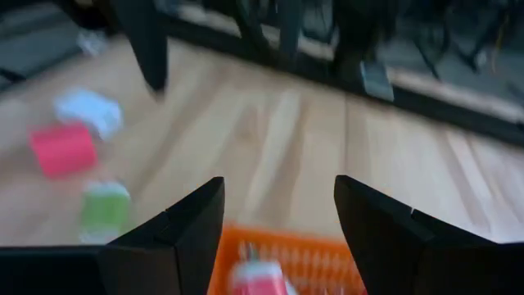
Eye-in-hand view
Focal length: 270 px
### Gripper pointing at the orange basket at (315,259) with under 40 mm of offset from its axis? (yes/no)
no

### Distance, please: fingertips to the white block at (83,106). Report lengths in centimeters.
24.6 cm

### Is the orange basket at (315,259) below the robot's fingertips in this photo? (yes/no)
yes

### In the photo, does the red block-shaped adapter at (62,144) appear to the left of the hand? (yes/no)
yes

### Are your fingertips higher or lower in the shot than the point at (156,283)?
higher

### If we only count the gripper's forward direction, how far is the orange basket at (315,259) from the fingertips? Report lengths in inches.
1.7 in

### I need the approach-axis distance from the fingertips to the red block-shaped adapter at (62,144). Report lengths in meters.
0.104 m

